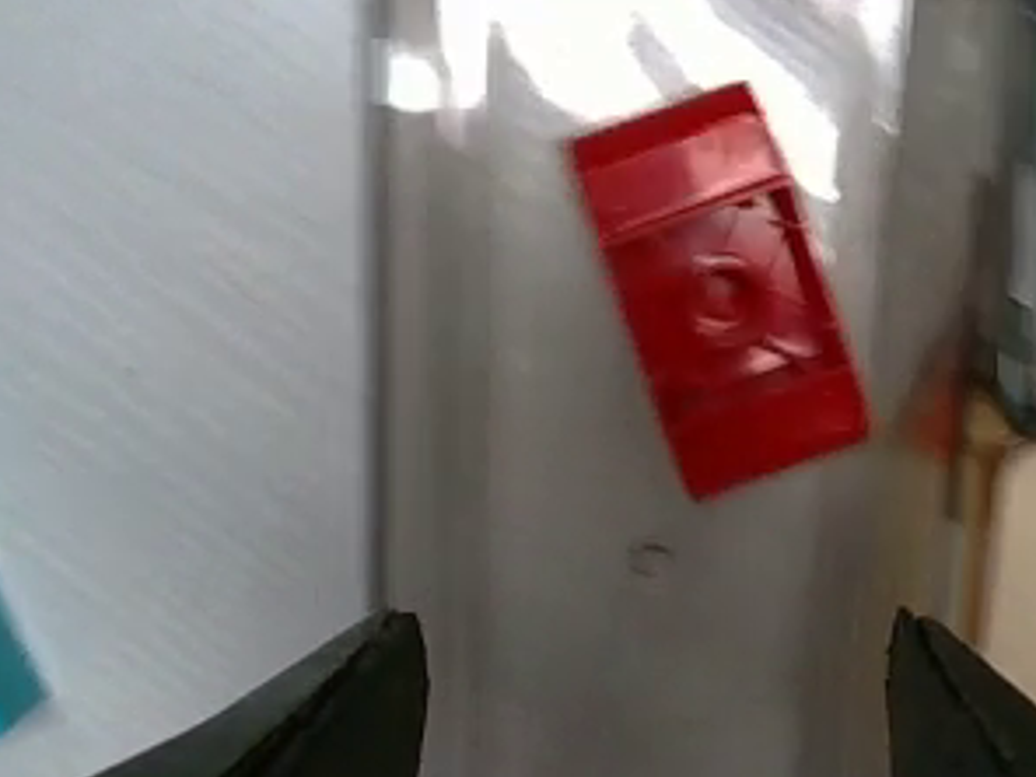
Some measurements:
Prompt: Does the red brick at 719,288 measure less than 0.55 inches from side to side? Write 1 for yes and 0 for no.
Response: 0

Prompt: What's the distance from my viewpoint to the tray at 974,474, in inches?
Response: 7.0

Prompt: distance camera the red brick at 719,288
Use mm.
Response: 213

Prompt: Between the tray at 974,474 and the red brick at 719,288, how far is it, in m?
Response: 0.056

